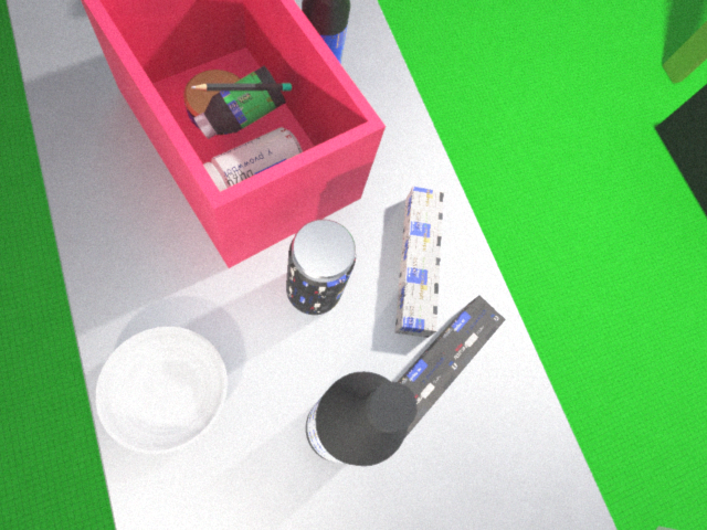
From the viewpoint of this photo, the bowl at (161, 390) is 58.5 centimeters away.
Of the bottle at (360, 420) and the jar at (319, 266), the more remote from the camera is the jar.
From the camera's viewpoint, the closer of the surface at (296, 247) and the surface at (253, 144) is the surface at (296, 247).
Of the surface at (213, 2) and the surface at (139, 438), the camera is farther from the surface at (213, 2).
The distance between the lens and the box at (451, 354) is 60.9 centimeters.
